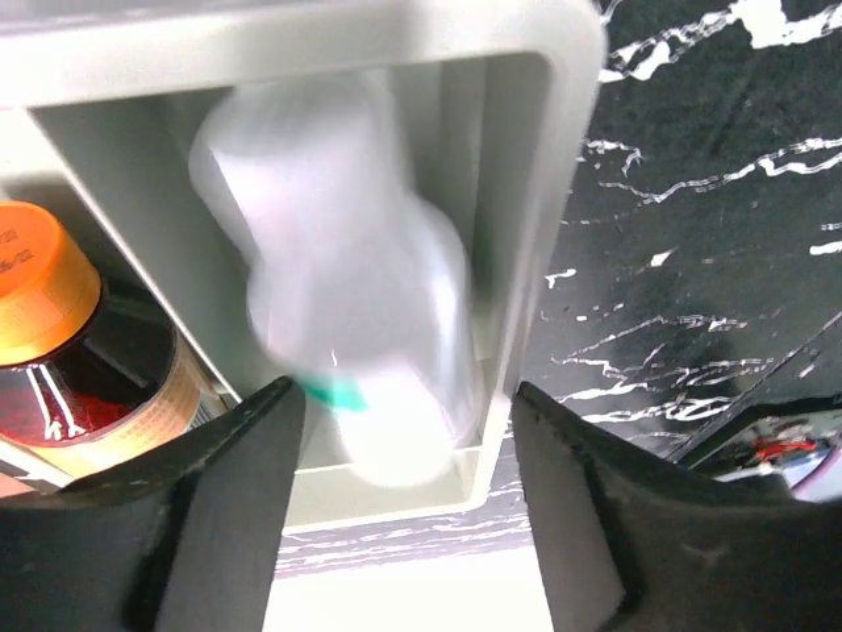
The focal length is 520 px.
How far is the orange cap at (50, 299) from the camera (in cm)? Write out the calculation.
Real size ≈ 2.6 cm
Opposite edges: (50, 215), (50, 350)
Apparent size = 350 - 215 = 135 px
Depth = focal length * real size / apparent size = 520 * 2.6 / 135 = 10.0 cm
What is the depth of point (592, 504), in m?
0.082
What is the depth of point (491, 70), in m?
0.095
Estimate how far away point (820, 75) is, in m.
0.111
